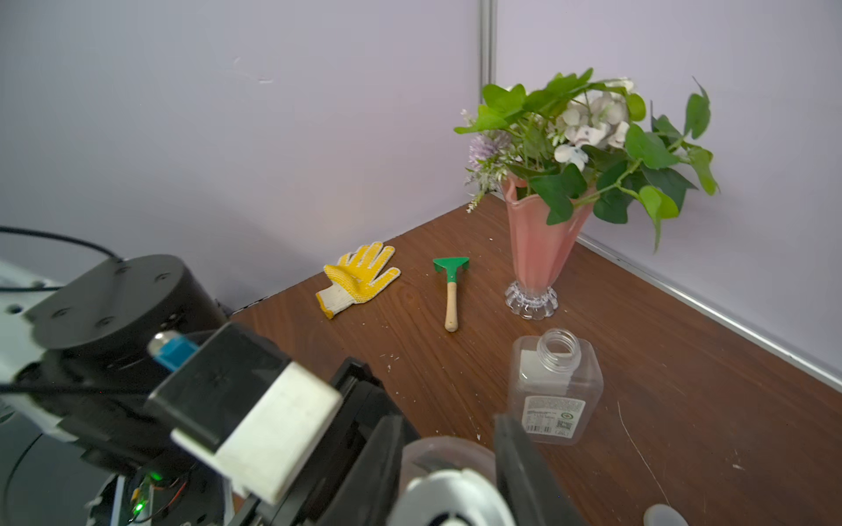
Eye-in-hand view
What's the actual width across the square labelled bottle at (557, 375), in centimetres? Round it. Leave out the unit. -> 10
